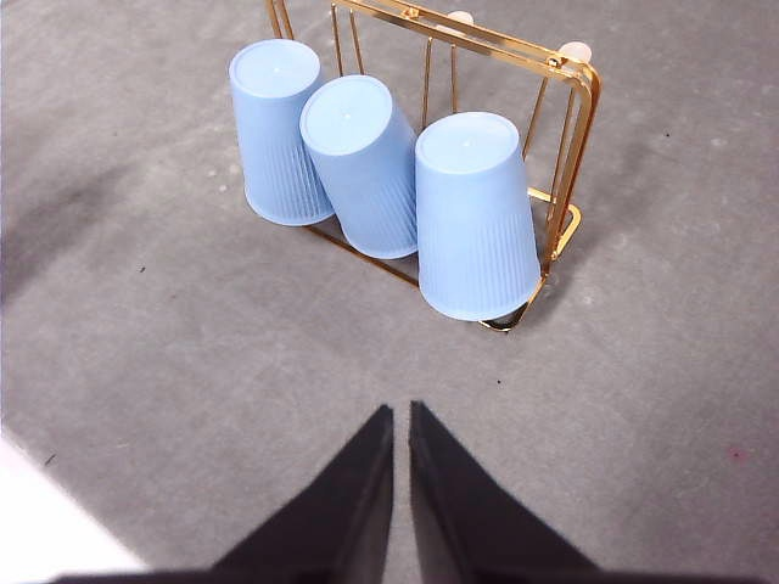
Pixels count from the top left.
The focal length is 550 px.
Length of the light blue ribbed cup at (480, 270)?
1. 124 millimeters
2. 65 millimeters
1
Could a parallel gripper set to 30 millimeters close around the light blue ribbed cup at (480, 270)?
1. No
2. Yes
1
